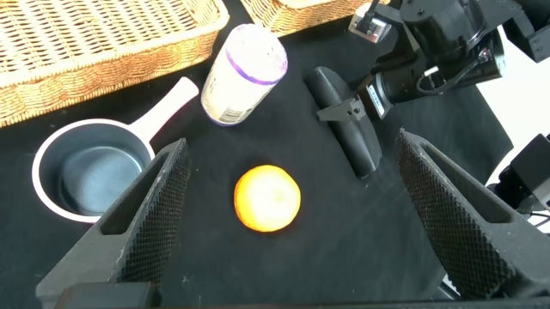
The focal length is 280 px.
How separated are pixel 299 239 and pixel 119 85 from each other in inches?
10.72

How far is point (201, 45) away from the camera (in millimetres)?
324

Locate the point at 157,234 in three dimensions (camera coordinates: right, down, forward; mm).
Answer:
(-36, 26, 89)

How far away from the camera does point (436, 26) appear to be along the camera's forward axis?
257 mm

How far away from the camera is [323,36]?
47.6 centimetres

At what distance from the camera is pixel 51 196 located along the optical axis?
21.8 centimetres

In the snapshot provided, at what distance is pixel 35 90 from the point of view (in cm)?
23.3

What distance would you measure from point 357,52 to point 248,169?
1.056 feet

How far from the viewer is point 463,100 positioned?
2.047 feet

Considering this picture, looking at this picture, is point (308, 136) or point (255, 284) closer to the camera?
point (255, 284)

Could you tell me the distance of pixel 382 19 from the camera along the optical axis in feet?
1.002

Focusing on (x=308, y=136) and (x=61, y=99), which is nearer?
(x=61, y=99)

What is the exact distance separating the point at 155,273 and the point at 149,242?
0.039 ft

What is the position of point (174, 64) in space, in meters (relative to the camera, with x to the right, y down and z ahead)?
(-0.113, -0.105, 0.327)

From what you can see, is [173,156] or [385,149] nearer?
[173,156]

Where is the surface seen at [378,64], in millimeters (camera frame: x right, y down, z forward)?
(138, -112, 350)

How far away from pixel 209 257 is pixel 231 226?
41mm

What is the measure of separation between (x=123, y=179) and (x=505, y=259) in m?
0.293

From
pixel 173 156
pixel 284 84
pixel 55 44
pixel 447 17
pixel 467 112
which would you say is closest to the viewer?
pixel 173 156

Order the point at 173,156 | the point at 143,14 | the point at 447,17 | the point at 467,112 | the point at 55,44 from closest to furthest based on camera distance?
the point at 173,156
the point at 447,17
the point at 55,44
the point at 143,14
the point at 467,112

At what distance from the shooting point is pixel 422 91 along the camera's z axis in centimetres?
31.7

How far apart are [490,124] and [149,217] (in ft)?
2.608

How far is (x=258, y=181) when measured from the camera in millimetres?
297
